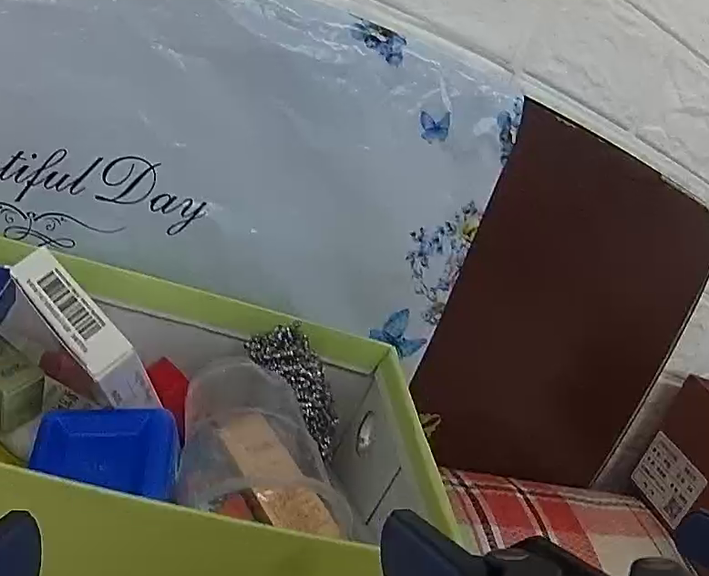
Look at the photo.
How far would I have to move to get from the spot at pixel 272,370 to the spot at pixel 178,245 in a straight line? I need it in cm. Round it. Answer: 8
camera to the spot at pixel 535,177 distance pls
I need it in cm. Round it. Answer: 39
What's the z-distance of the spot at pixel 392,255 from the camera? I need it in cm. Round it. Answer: 38
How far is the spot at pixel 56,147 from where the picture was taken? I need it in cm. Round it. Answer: 30
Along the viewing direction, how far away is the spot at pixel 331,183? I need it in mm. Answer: 354
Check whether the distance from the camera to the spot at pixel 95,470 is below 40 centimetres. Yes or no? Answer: Yes
